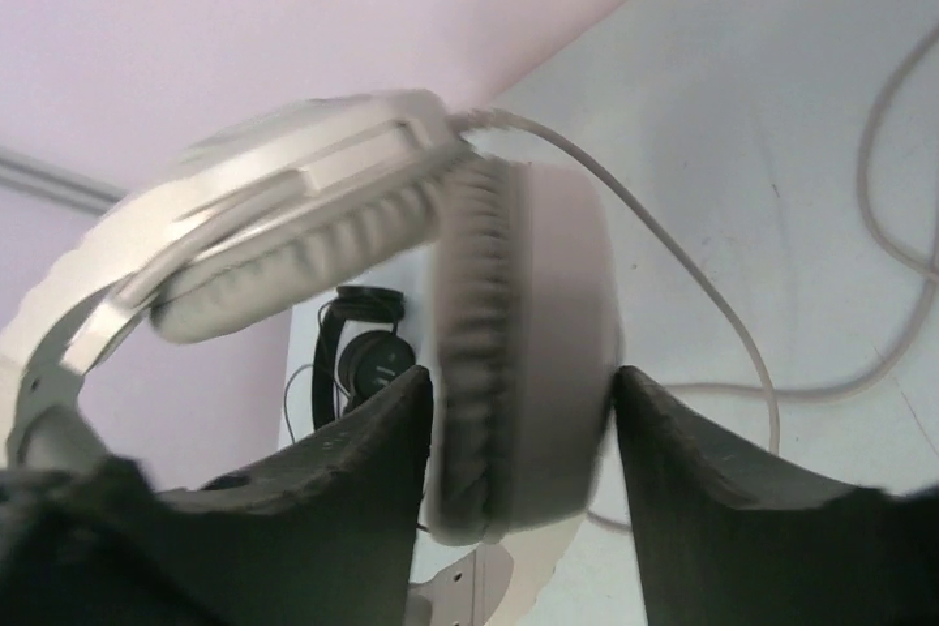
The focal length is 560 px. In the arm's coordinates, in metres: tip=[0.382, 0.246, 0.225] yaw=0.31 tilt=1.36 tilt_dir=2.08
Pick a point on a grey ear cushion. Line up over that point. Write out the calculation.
Grey ear cushion: pixel (472, 303)
Spot straight below the gripper: (810, 459)
Error right in the picture ≈ 0.015 m, after correcting for the viewing angle (in raw pixels, the point is left of the landing spot)
Error up in the picture ≈ 0.009 m
Picture right, in the arm's axes = (cos(yaw), sin(yaw)) = (cos(0.31), sin(0.31)) = (0.952, 0.305)
Picture up, in the arm's axes = (-sin(yaw), cos(yaw)) = (-0.305, 0.952)
Move = error right × picture right + error up × picture up = 0.015 × (0.952, 0.305) + 0.009 × (-0.305, 0.952) = (0.012, 0.013) m
Target = tip + move = (0.382, 0.246) + (0.012, 0.013) = (0.394, 0.259) m
Distance to move = √(0.012² + 0.013²) = 0.018 m
Already lined up (within 0.02 m)? 0.018 < 0.02, so yes
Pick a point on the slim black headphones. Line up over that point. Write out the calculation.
Slim black headphones: pixel (376, 359)
Spot straight below the gripper: (810, 459)
Error right in the picture ≈ -0.332 m
Error up in the picture ≈ 0.118 m
Picture right, in the arm's axes = (cos(yaw), sin(yaw)) = (cos(0.31), sin(0.31)) = (0.952, 0.305)
Picture up, in the arm's axes = (-sin(yaw), cos(yaw)) = (-0.305, 0.952)
Move = error right × picture right + error up × picture up = -0.332 × (0.952, 0.305) + 0.118 × (-0.305, 0.952) = (-0.352, 0.011) m
Target = tip + move = (0.382, 0.246) + (-0.352, 0.011) = (0.030, 0.257) m
Distance to move = √((-0.352)² + 0.011²) = 0.352 m
Already lined up (within 0.02 m)? 0.352 ≥ 0.02, so no
